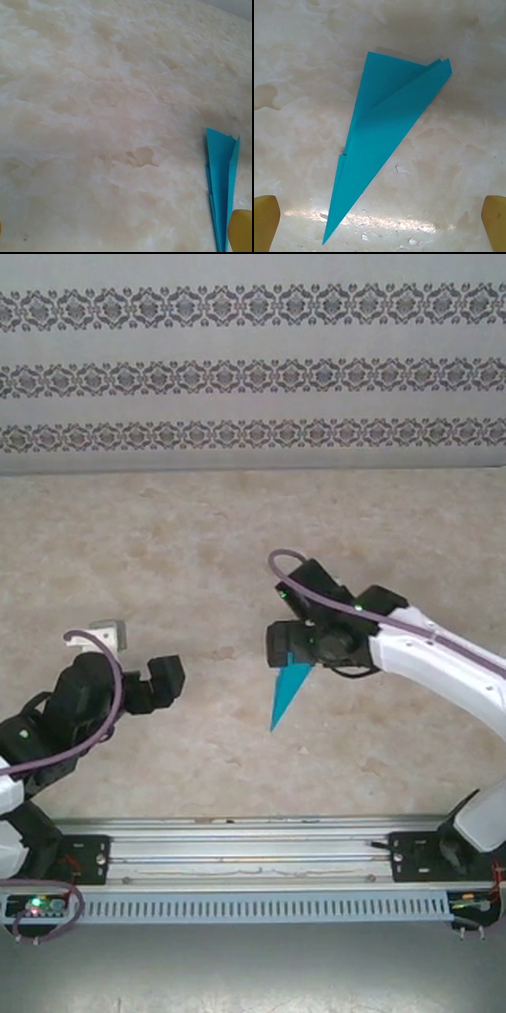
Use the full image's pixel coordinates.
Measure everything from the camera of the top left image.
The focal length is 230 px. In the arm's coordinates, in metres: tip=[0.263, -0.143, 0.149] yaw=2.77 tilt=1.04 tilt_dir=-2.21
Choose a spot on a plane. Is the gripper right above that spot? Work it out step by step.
Plane: at (222, 188)
Spot straight below the gripper: (49, 245)
Error right in the image ≈ 0.215 m
Error up in the image ≈ 0.076 m
Image right, in the arm's axes = (cos(yaw), sin(yaw)) = (cos(2.77), sin(2.77)) = (-0.932, 0.363)
Image up, in the arm's axes = (-sin(yaw), cos(yaw)) = (-0.363, -0.932)
Move = error right × image right + error up × image up = 0.215 × (-0.932, 0.363) + 0.076 × (-0.363, -0.932) = (-0.228, 0.007) m
Target = tip + move = (0.263, -0.143) + (-0.228, 0.007) = (0.035, -0.136) m
Length of the move = √((-0.228)² + 0.007²) = 0.228 m
Lined up (within 0.02 m)? 0.228 ≥ 0.02, so no
